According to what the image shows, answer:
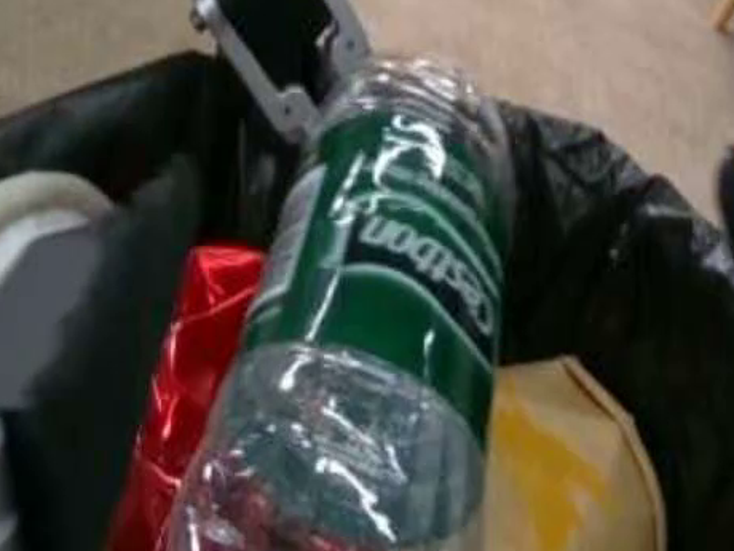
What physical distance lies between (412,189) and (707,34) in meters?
1.741

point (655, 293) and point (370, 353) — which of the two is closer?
point (370, 353)

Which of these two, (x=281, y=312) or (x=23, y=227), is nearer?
(x=281, y=312)

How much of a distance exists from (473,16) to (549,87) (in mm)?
172

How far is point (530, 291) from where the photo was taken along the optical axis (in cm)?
25.6

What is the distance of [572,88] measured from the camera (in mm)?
1290

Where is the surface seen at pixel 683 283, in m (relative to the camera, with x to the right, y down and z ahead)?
(0.093, 0.001, 0.225)

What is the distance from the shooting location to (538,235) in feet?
0.821

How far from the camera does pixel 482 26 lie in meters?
1.324

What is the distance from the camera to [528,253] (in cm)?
25.3

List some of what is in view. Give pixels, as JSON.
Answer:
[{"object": "clear green-labelled bottle", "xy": [359, 334]}]

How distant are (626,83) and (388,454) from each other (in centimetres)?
134.5

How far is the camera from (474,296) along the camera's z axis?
16.9cm

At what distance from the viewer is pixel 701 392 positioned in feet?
0.727

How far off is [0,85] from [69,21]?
14.0 centimetres

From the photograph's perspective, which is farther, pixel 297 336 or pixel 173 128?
pixel 173 128

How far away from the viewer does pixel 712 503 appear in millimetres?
219

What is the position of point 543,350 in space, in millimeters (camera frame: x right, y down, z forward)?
(59, 18, 258)
